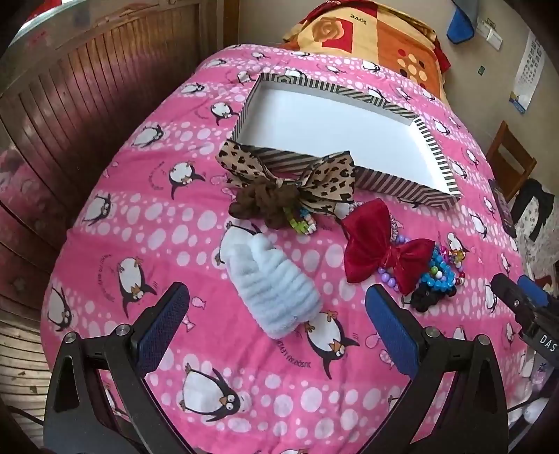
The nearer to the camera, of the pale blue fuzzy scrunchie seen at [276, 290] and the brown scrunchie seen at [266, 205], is the pale blue fuzzy scrunchie.
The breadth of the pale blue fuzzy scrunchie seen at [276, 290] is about 5 cm.
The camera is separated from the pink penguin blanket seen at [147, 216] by 20 cm.
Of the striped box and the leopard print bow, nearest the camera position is the leopard print bow.
